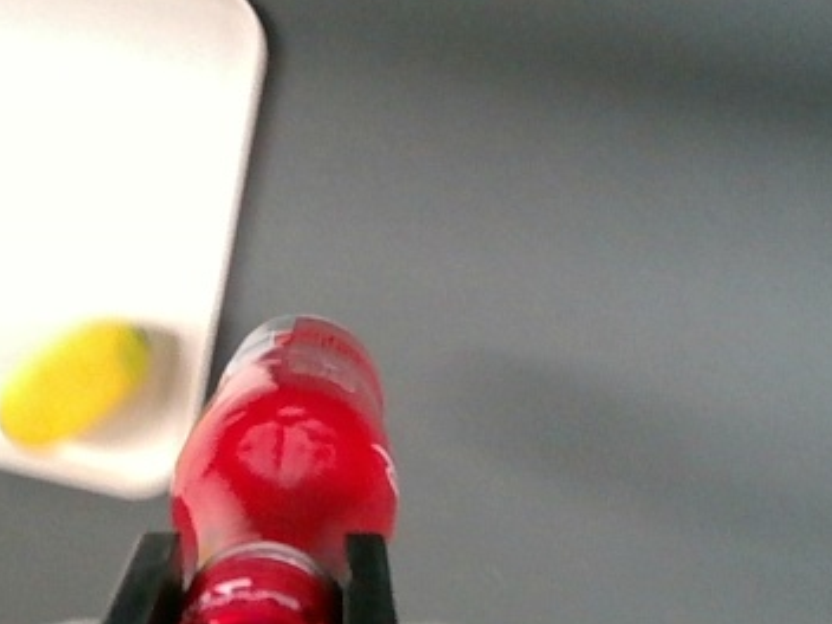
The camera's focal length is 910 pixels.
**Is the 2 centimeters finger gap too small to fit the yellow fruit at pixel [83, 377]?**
Yep

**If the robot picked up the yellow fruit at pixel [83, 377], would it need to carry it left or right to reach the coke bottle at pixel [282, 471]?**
Right

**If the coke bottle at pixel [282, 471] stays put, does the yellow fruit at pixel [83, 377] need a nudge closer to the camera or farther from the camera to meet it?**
Closer

